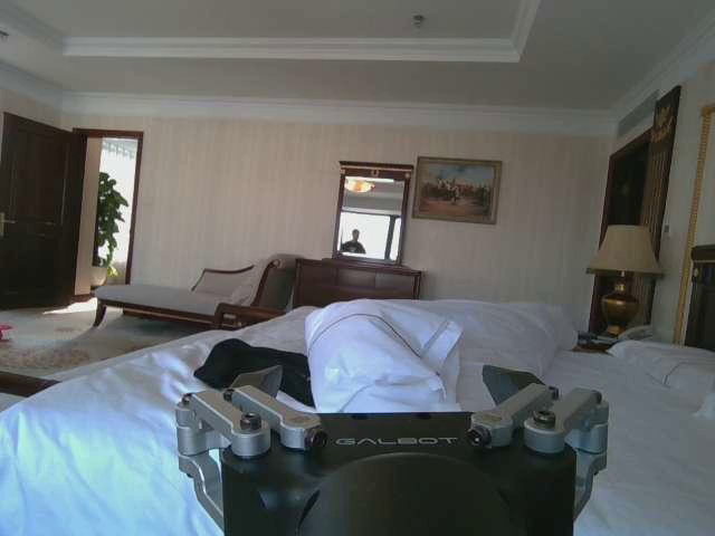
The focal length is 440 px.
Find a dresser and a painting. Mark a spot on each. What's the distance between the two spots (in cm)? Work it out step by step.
Dresser: pixel (326, 281), depth: about 399.0 cm
Painting: pixel (458, 190), depth: about 420.7 cm
Offset in the image plane: about 151.8 cm
Depth offset = 420.7 - 399.0 = 21.7 cm
Total distance = sqrt(offset in the image plane^2 + depth offset^2) = sqrt(151.8^2 + 21.7^2) = 153.3 cm
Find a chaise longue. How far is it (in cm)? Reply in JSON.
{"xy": [251, 295], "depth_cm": 388.6}
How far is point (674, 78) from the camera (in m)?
2.88
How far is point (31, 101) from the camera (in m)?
4.66
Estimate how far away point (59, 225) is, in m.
4.93
